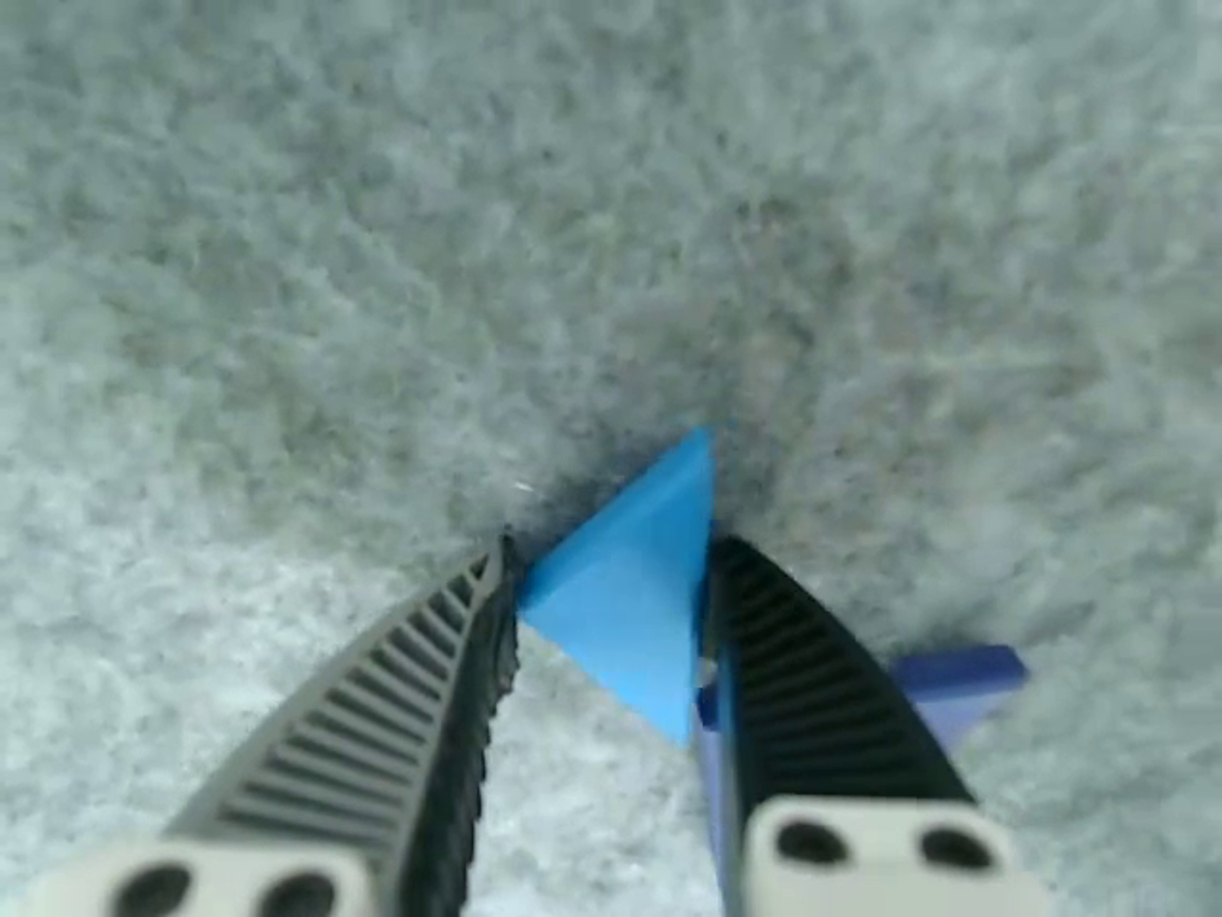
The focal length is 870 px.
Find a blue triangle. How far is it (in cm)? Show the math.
Position in the image: (613, 597)
Endpoints: (530, 569), (701, 587)
Size in pixels = √((701 − 530)² + (587 − 569)²) = 172 px
Physical size ≈ 2.2 cm
Distance from the camera = focal length × physical size ÷ size in pixels = 870 × 2.2 ÷ 172 = 11.1 cm
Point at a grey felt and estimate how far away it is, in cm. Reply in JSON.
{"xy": [371, 277], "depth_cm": 9.4}
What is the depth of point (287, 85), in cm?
8.5
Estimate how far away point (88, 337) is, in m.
0.095
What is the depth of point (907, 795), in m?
0.079
